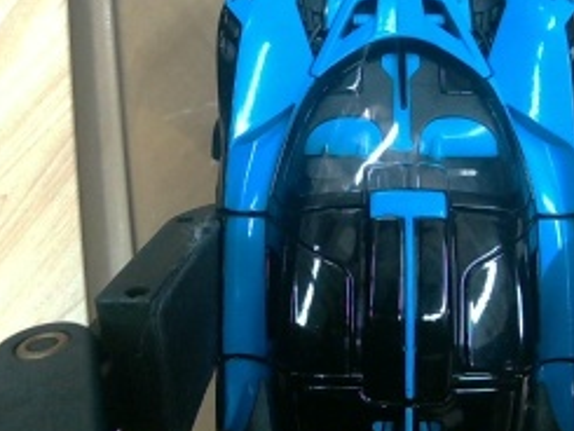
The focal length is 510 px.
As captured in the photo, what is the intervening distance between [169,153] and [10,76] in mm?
94

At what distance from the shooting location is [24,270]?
9.55 inches

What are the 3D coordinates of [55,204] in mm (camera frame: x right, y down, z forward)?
(-105, -5, 246)

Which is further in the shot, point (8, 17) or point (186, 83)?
point (8, 17)

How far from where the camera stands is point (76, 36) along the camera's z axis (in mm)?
261

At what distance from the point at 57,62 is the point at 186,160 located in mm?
86

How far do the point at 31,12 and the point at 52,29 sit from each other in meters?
0.02

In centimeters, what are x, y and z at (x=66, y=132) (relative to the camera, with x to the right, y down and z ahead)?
(-10.2, -3.9, 25.3)

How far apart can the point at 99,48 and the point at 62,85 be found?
0.03m

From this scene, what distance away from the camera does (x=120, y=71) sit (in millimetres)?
254

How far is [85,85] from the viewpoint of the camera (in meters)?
0.26

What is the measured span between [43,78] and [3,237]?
0.258 feet

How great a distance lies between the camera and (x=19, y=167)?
0.832 feet

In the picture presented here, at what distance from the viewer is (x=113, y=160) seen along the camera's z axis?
24.4 centimetres

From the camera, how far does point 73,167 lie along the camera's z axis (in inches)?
9.77

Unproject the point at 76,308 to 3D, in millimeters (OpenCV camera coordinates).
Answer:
(-91, 41, 234)

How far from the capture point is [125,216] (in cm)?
23.8

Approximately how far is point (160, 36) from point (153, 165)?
0.213 ft

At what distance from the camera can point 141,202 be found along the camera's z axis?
23.7cm
